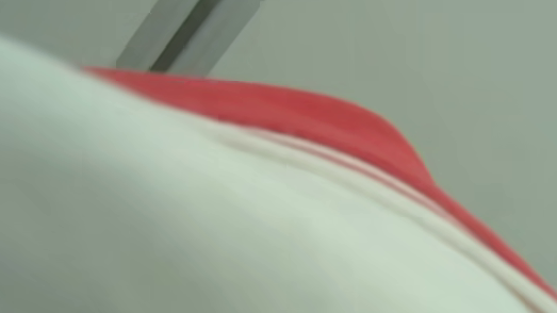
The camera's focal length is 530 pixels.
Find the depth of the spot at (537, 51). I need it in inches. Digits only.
29.5
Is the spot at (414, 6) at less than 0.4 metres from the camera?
No.
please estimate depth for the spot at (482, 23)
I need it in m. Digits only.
0.705
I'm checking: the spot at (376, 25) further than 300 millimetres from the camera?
Yes.
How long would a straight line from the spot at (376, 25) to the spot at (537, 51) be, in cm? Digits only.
27.5
